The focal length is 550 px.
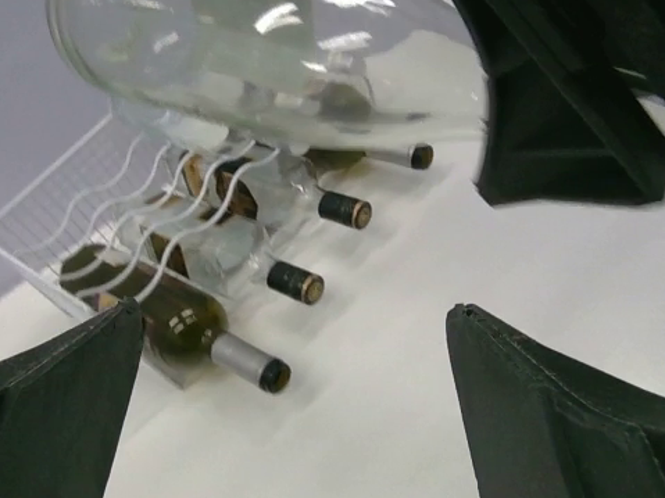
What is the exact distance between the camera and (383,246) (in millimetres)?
554

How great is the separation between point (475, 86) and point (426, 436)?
29.2 centimetres

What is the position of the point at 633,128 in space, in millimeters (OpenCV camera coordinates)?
(85, -34, 154)

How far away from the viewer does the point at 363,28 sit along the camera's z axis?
0.723 feet

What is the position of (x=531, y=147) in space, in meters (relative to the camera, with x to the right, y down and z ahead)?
(0.068, -0.035, 0.188)

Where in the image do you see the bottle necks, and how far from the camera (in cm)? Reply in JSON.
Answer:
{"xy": [245, 358], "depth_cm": 44.5}

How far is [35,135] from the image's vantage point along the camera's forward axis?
61.1cm

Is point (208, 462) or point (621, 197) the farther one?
point (208, 462)

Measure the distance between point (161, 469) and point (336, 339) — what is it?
191 mm

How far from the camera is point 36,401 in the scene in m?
0.092

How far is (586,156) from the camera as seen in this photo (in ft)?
0.567

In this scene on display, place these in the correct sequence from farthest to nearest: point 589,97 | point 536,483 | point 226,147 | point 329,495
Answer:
point 226,147 → point 329,495 → point 589,97 → point 536,483

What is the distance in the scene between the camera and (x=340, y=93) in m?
0.229

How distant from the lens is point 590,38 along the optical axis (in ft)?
0.457

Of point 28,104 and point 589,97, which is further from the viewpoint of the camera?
point 28,104

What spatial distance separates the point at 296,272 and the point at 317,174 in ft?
0.565

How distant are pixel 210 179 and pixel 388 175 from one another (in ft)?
0.648

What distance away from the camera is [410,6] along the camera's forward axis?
222mm
